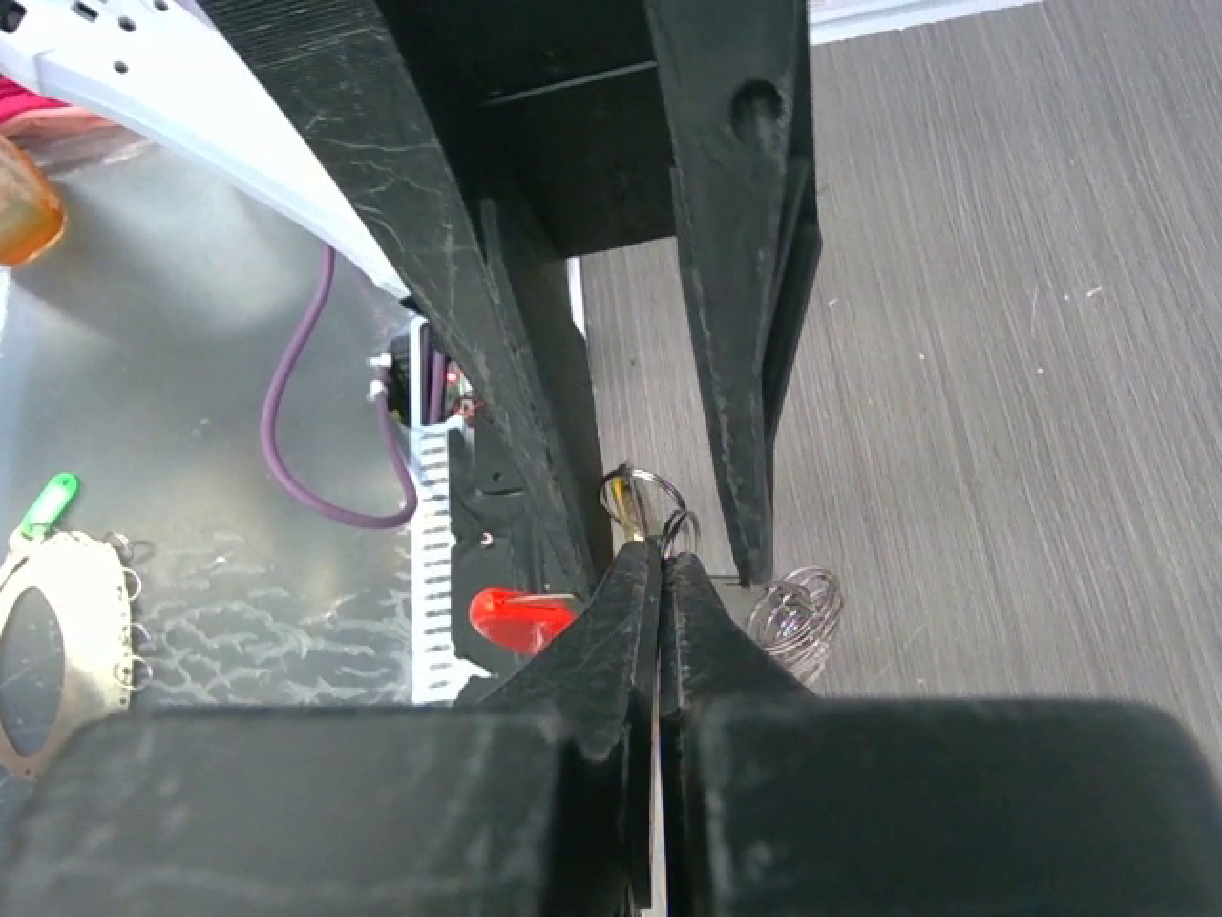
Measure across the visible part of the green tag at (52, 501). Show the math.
Real size ≈ 5.1 cm
Endpoints: (27, 535), (73, 474)
Size in pixels = sqrt((73 - 27)^2 + (535 - 474)^2) = 76 px
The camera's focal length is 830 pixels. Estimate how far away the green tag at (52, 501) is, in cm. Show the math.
Depth = focal length * real size / size in pixels = 830 * 5.1 / 76 = 55.7 cm
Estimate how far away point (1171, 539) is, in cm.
47.8
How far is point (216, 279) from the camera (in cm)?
62.8
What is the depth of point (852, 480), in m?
0.514
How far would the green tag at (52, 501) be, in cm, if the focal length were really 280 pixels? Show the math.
Depth = focal length * real size / size in pixels = 280 * 5.1 / 76 = 18.8 cm
